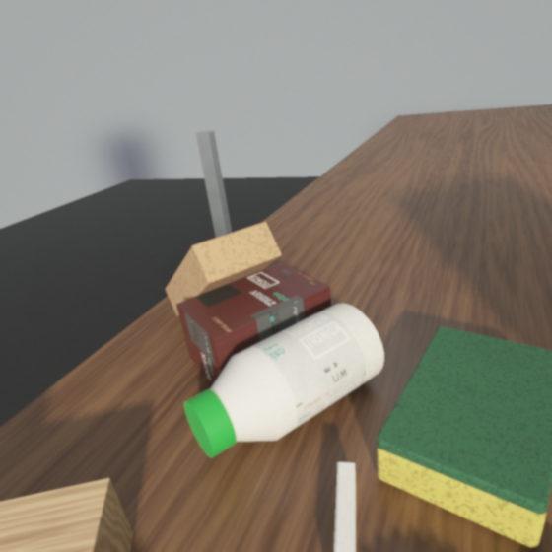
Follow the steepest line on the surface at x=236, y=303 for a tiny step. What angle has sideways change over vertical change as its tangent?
around 90 deg

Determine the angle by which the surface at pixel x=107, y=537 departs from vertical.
around 0 deg

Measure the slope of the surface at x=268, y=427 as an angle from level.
around 86 deg

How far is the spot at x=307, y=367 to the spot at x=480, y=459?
around 8.5 cm

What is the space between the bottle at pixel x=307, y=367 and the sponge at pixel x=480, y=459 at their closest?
around 1.9 cm

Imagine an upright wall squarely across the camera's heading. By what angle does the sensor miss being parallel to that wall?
around 26 deg

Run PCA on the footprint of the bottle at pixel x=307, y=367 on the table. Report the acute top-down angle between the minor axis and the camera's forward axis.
around 35 deg

